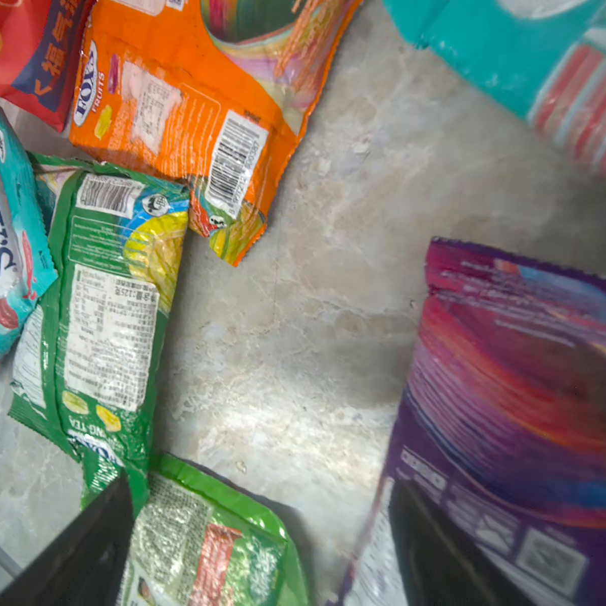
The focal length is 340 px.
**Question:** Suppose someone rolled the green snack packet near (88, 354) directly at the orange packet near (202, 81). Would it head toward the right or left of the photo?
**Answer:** right

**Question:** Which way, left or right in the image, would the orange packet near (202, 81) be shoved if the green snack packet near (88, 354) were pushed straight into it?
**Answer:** right

